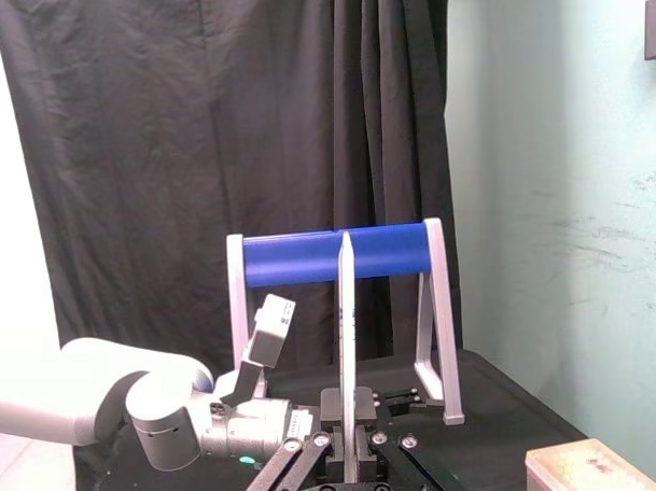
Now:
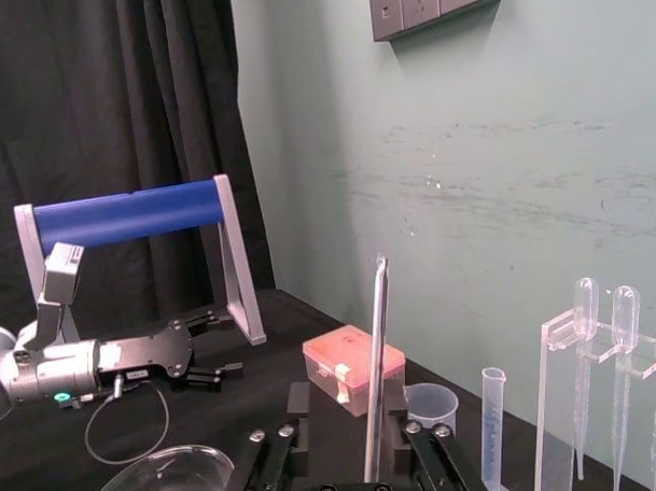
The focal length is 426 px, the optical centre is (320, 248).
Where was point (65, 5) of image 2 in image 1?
[289, 45]
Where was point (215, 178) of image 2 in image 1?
[426, 222]
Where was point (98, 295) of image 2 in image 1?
hidden
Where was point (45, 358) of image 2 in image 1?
[237, 413]
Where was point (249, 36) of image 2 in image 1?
[459, 65]
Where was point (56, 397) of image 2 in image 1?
[241, 459]
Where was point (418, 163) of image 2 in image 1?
out of view
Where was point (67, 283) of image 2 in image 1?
[275, 346]
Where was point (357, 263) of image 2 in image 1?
[570, 332]
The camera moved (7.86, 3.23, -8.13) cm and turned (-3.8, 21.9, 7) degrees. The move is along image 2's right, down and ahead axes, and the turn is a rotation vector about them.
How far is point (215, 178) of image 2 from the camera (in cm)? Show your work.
Same point in image 1: (426, 222)
Lens distortion: small
Without the rotation = (426, 222) rotated by (3.8, -21.9, -7) degrees = (256, 191)
Disparity in x = 256 − 215 = 41 px
Pixels from centre = 256 − 320 = -64 px
Depth = (focal length × move right − pixels from centre × move ahead) / disparity = (426 × 7.86 − (-64) × (-8.13)) / 41 = (3348.36 − 520.32) / 41 = 2828.04 / 41 = 69.0 cm
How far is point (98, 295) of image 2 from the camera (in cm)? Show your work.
Same point in image 1: hidden, so can't triangulate
Depth by eye ≈ 121.5 cm
